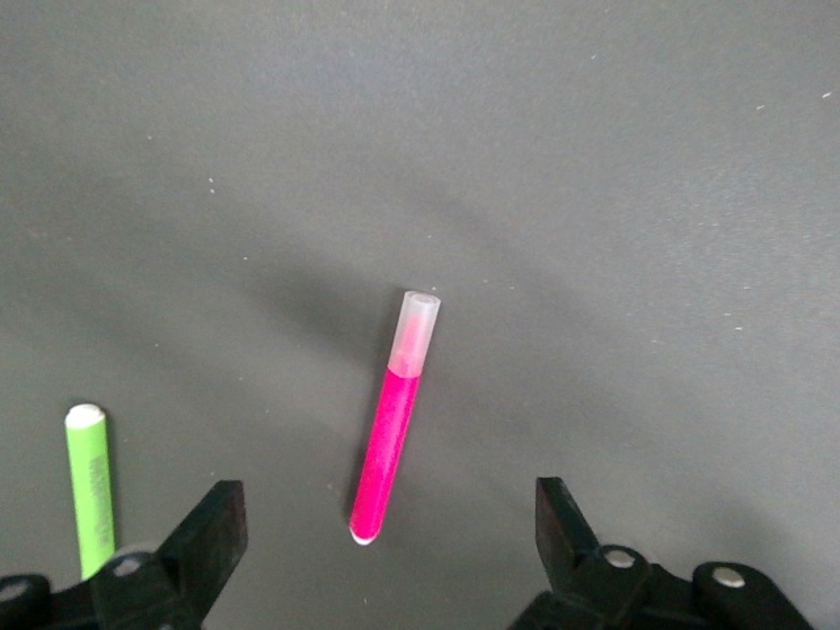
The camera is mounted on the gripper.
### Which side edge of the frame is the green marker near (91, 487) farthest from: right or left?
Right.

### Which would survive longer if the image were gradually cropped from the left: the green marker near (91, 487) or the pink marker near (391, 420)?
The pink marker.

